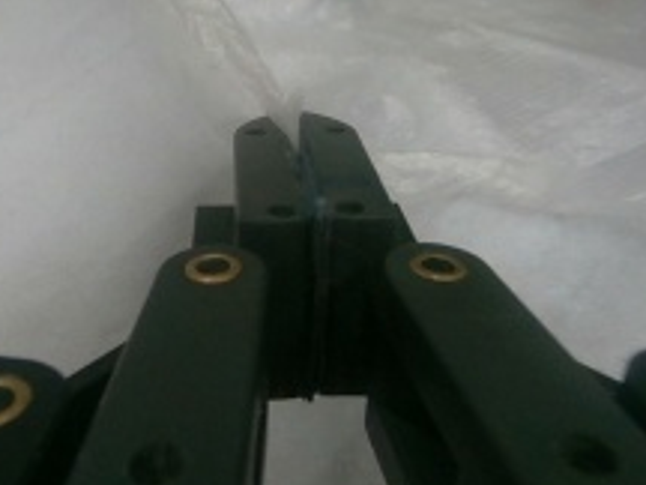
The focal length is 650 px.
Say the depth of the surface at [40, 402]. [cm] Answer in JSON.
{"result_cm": 6.0}

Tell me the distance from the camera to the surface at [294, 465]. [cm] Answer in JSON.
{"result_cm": 9.9}

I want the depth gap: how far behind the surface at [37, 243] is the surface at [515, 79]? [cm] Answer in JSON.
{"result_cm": 2.9}

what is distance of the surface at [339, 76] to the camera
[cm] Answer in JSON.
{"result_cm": 13.1}

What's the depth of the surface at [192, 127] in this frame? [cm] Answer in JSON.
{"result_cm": 11.6}

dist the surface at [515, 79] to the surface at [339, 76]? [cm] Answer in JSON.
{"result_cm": 3.7}

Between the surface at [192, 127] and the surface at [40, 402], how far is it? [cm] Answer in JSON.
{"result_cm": 6.7}

